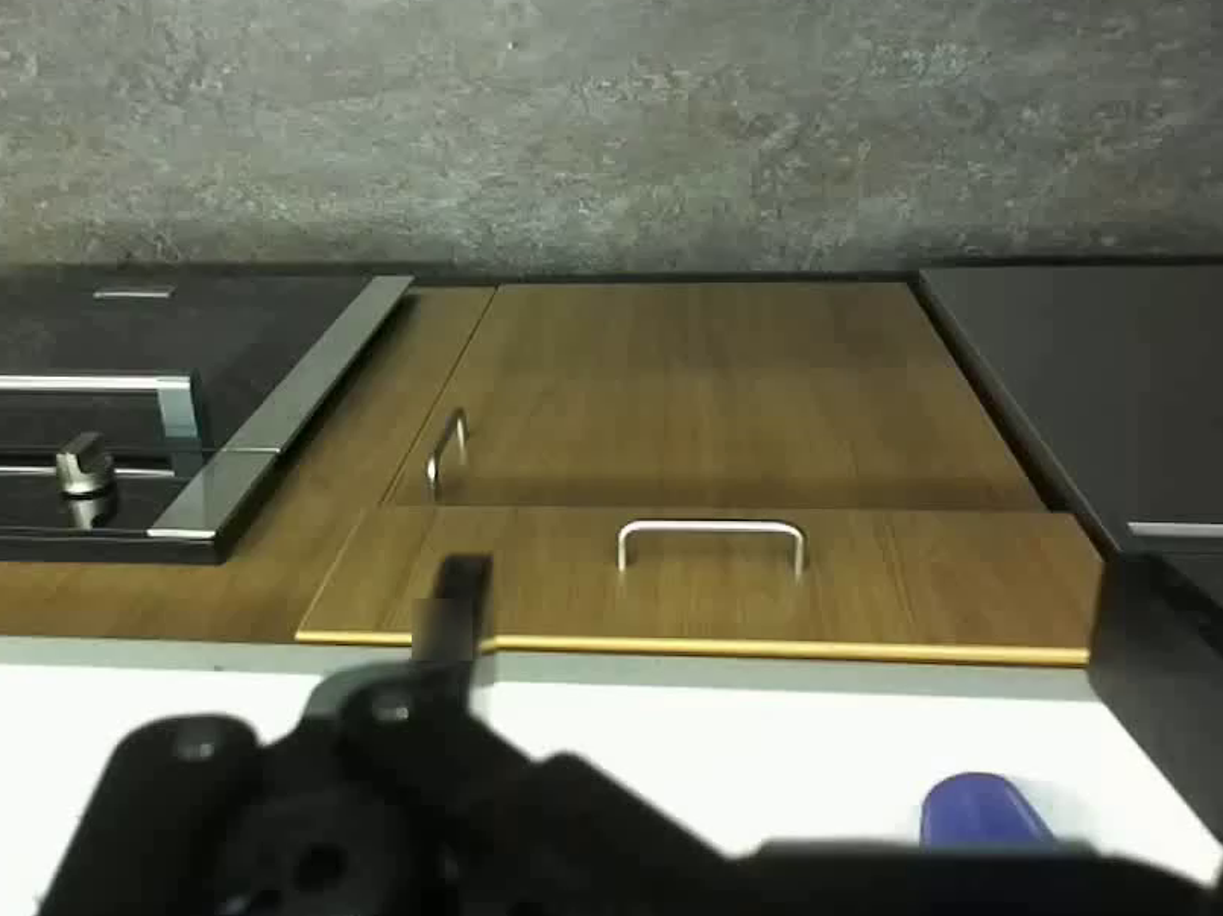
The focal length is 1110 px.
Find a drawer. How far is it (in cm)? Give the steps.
Location: (725, 394)
Opposite edges: (445, 393), (976, 396)
Apparent size = sqrt((976 - 445)^2 + (396 - 393)^2) = 531 px
Real size: about 43.0 cm
Distance = focal length * real size / apparent size = 1110 * 43.0 / 531 = 89.9 cm
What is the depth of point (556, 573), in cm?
65.2
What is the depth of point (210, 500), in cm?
75.8
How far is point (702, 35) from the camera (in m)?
1.187
